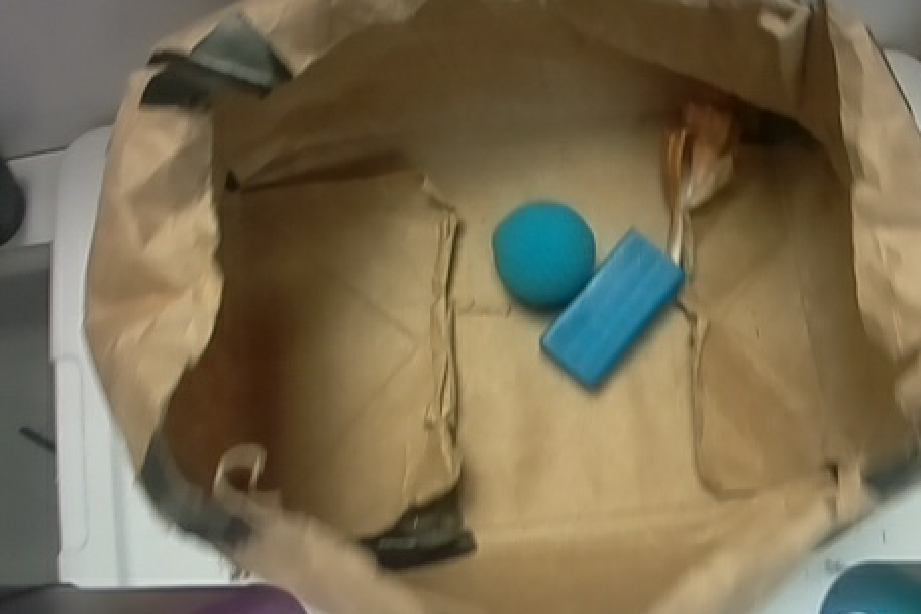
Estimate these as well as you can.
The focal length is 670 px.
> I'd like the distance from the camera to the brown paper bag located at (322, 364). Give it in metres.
0.278 m
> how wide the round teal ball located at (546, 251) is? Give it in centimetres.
4.3 cm
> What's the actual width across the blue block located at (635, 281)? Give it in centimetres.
3.0 cm
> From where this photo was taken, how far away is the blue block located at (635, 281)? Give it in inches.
10.7 in
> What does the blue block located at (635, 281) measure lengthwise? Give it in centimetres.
6.3 cm
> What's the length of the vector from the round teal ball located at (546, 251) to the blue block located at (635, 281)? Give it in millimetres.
38 mm
